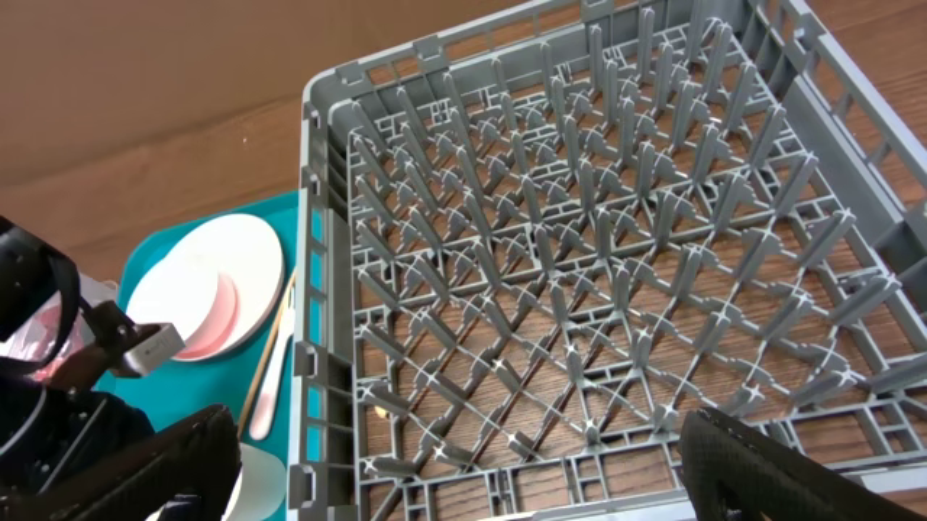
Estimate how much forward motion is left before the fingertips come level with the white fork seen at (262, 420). 28.2 cm.
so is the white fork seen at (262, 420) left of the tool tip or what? Yes.
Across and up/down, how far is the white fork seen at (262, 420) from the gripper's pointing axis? 19.7 cm left / 26.9 cm down.
